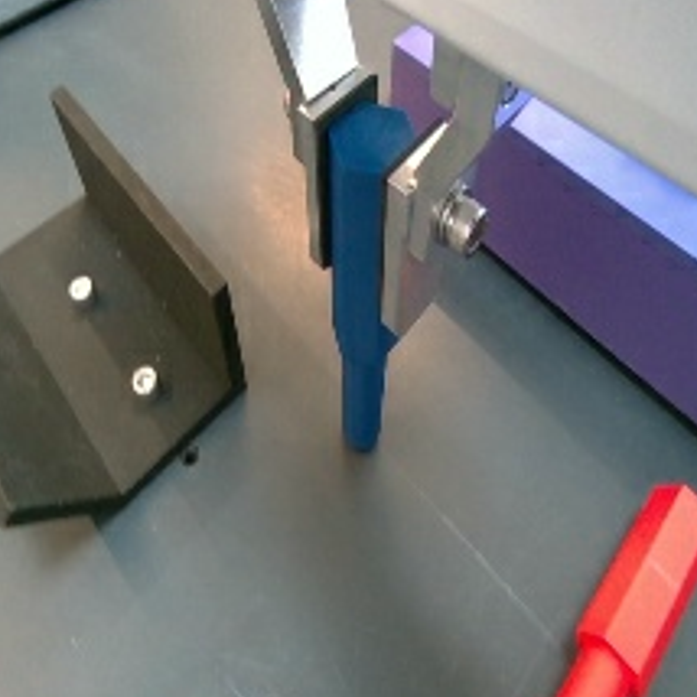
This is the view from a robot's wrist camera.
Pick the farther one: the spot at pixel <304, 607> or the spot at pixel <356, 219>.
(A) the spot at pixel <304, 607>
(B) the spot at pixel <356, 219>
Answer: (A)
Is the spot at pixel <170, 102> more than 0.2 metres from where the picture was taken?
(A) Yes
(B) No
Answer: (A)
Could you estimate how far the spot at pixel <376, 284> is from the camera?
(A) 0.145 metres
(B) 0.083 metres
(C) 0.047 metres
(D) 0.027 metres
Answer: (A)
